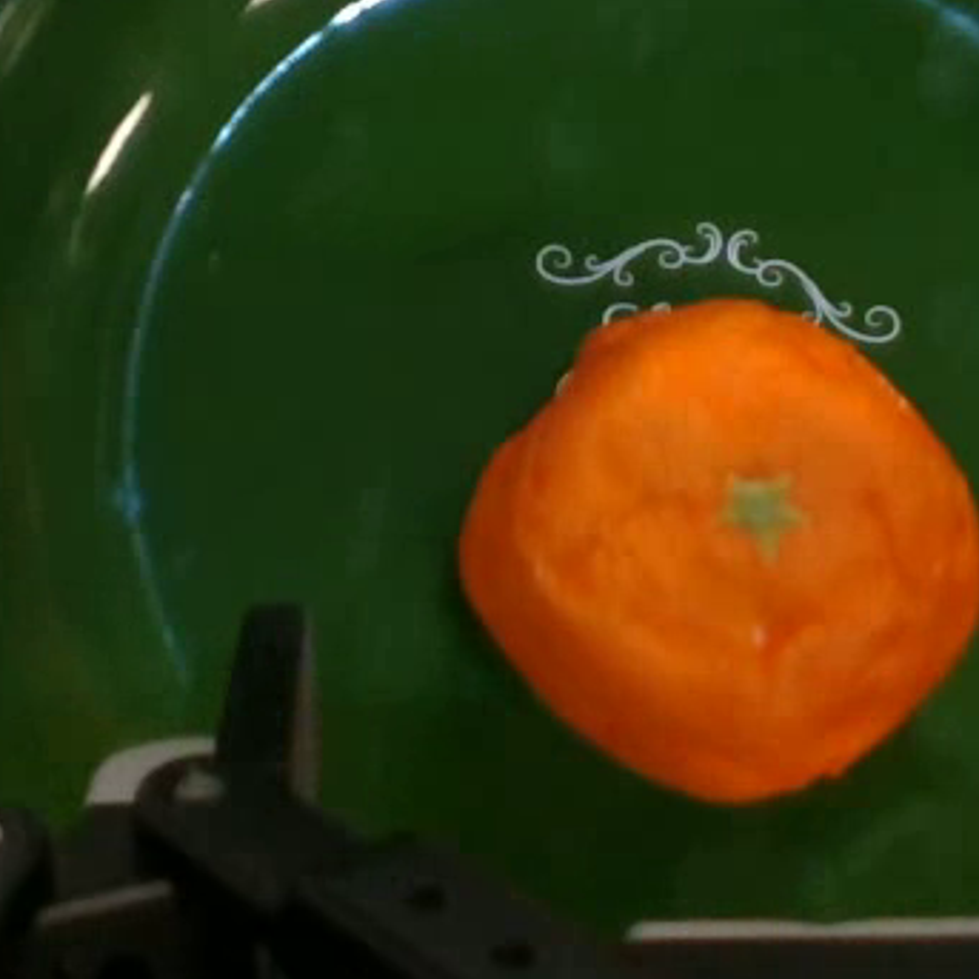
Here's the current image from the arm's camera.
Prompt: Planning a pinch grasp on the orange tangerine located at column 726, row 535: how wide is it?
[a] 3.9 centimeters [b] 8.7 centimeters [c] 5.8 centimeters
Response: c

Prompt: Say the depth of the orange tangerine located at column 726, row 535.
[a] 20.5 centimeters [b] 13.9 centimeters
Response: a

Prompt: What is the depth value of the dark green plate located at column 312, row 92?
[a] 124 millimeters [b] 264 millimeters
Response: b

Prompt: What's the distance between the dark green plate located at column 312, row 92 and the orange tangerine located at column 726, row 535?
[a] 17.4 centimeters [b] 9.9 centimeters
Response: b

